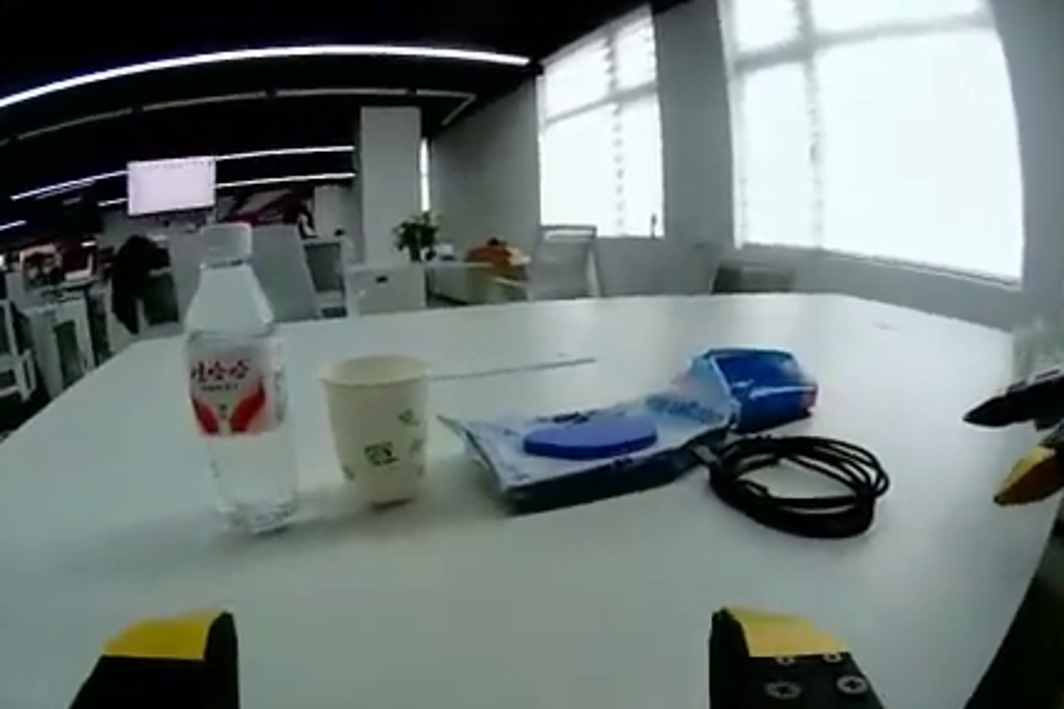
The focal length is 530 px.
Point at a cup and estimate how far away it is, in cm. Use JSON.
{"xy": [378, 395], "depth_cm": 29.1}
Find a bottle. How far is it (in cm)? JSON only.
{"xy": [234, 345], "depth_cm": 25.2}
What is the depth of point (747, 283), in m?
2.354
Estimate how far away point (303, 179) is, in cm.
547.5
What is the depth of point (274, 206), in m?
5.349
